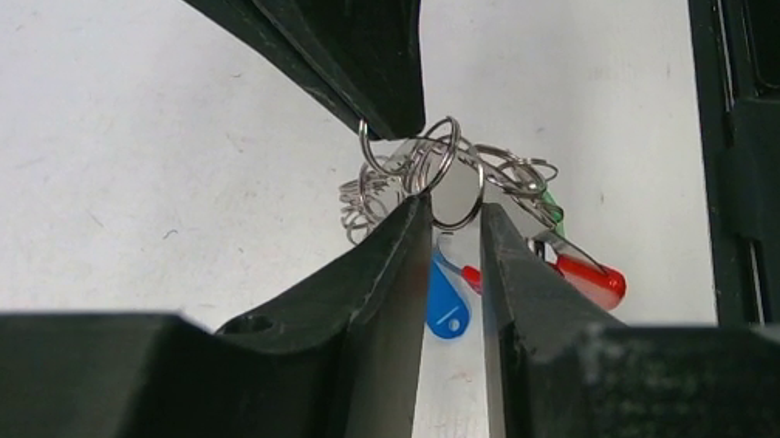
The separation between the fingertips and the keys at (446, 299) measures 17.7 centimetres.
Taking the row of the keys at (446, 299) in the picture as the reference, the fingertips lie above it.
